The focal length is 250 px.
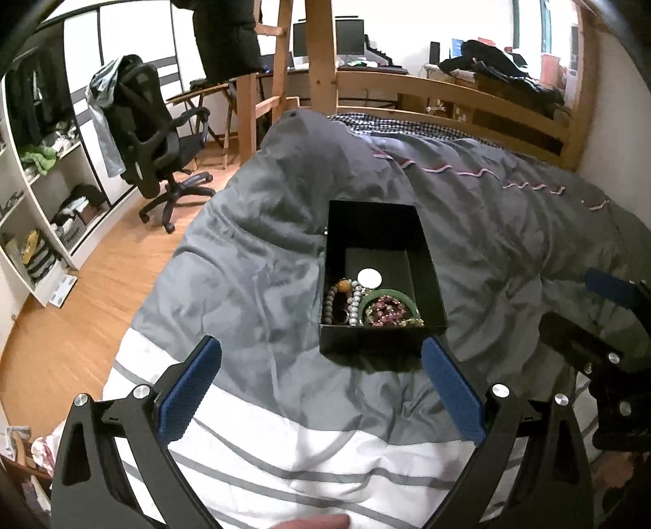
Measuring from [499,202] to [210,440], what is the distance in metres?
0.546

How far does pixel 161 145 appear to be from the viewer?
3.246 ft

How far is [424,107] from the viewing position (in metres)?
1.494

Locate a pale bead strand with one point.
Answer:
(355, 303)

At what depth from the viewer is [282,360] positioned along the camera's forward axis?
0.236m

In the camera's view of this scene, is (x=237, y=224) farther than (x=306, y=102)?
No

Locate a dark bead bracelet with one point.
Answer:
(330, 303)

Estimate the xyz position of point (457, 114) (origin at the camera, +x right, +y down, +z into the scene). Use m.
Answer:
(0.639, -0.742, 0.897)

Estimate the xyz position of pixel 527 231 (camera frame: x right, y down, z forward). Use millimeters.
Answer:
(378, -72, 345)

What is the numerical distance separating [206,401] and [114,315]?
1.186 meters

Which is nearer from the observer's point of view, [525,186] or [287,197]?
[287,197]

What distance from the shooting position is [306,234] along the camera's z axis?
0.332 m

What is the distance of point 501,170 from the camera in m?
0.484

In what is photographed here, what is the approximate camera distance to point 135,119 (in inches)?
32.67

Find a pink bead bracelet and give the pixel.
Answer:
[387,311]

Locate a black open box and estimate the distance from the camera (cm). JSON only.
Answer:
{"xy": [381, 338], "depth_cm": 21.8}

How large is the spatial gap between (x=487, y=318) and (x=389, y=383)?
0.495ft

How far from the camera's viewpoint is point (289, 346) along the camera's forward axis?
0.817 feet

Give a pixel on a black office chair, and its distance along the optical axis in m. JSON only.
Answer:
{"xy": [151, 134], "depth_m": 0.930}

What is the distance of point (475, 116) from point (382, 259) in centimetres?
87.4

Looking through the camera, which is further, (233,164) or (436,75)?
(233,164)

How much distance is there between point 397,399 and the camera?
20.8cm

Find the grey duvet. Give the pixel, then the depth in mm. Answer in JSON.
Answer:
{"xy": [265, 285], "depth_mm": 272}
